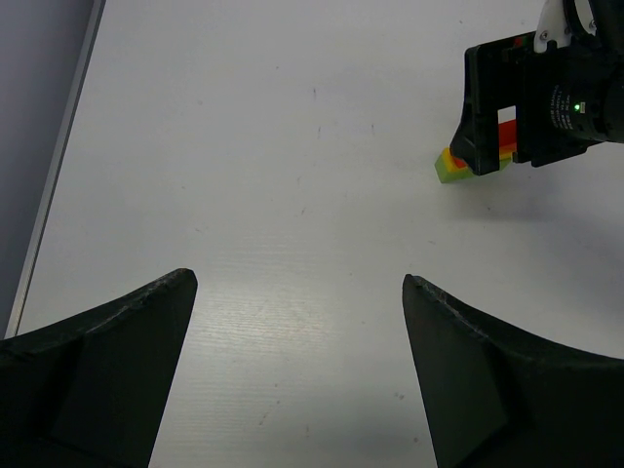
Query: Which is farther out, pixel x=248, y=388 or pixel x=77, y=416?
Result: pixel x=248, y=388
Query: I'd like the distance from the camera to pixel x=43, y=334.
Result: approximately 8.3 cm
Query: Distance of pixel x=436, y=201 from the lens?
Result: approximately 42.7 cm
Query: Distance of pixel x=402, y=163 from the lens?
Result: approximately 44.2 cm
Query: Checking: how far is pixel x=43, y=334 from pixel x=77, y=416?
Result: approximately 1.9 cm
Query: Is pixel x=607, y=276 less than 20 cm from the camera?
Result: no
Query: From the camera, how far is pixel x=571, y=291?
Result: approximately 39.3 cm
